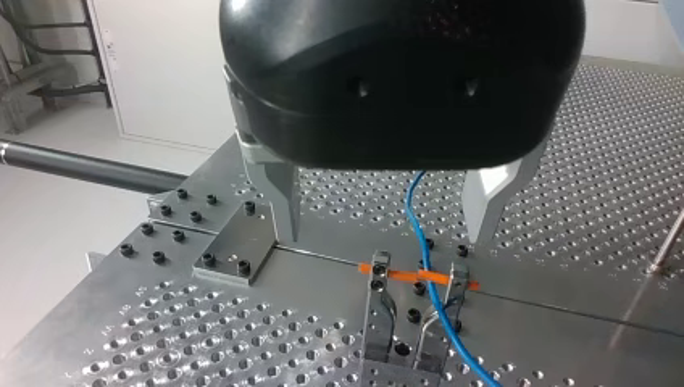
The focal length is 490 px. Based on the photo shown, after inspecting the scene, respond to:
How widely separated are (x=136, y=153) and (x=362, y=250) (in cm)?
166.1

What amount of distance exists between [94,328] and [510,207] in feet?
1.266

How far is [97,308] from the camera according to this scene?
35.8 cm

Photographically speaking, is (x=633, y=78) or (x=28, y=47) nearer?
(x=633, y=78)

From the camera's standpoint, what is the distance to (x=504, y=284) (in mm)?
404

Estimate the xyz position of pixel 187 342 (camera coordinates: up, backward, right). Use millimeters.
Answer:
(-92, -338, -110)

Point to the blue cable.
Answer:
(420,234)

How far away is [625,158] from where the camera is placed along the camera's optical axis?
599mm

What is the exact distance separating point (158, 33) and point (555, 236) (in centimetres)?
155.1

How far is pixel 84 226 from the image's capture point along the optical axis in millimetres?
1526

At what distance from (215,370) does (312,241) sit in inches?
5.84

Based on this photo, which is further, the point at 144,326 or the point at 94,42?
the point at 94,42

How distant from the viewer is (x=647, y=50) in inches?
40.27

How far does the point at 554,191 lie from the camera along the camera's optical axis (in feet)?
1.738

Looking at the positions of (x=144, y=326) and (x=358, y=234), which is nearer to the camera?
(x=144, y=326)

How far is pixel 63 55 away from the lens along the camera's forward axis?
206.4 centimetres

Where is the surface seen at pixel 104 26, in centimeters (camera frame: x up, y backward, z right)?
(62.1, -167.5, -82.9)

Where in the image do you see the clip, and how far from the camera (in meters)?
(379, 297), 0.173 meters

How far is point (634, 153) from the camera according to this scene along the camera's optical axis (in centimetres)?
61.2
